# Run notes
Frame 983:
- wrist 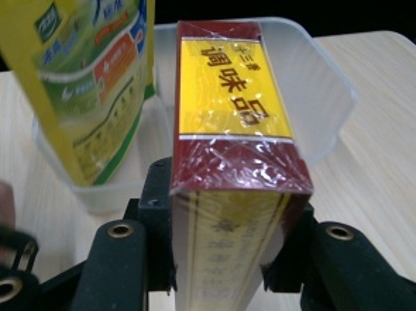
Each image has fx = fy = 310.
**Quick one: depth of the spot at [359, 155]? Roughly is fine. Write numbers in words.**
Three hundred thirty-two millimetres

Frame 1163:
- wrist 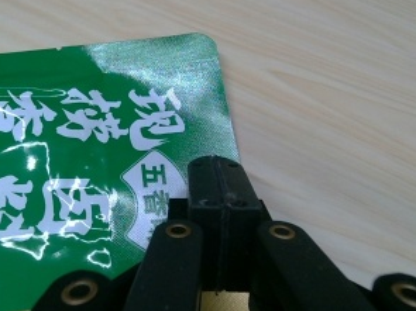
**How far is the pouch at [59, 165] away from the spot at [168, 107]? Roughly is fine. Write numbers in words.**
Forty-eight millimetres

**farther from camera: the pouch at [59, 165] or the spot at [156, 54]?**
The spot at [156, 54]

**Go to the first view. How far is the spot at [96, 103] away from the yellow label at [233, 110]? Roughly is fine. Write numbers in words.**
One hundred forty-five millimetres

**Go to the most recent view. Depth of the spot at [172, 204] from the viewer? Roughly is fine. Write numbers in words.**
Eighty-five millimetres

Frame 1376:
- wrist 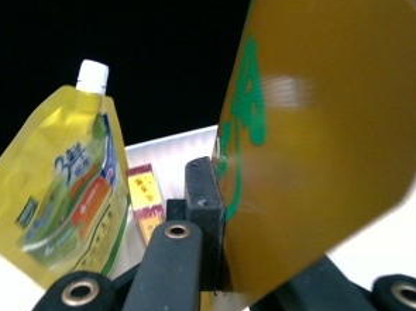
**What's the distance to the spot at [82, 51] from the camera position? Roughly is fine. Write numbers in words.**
Seven hundred forty-two millimetres

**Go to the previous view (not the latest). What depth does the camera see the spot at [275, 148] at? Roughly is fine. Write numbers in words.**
One hundred thirty-two millimetres

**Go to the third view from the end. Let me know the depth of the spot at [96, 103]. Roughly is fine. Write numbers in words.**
One hundred eighty-eight millimetres

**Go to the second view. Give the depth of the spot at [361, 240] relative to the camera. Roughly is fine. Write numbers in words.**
One hundred nineteen millimetres

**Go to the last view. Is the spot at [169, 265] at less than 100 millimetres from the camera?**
Yep

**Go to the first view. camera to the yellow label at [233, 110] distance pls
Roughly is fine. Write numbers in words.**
Sixty-seven millimetres

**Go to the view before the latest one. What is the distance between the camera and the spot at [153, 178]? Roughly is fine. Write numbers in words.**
Ninety-eight millimetres

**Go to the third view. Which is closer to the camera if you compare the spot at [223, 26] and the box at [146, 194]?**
The box at [146, 194]

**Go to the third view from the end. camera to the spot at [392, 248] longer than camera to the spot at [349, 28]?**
Nope

